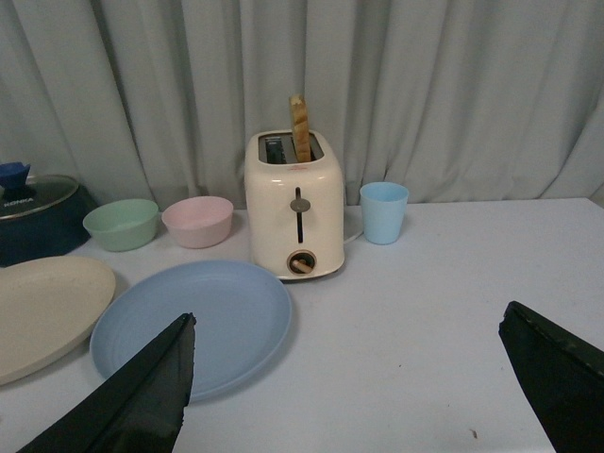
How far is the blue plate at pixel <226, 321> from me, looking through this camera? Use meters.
0.467 m.
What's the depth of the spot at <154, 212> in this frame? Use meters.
0.655 m.
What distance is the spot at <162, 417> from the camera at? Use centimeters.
8.1 cm.
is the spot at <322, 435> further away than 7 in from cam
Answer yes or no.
Yes.
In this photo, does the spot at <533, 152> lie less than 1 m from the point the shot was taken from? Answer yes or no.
Yes.
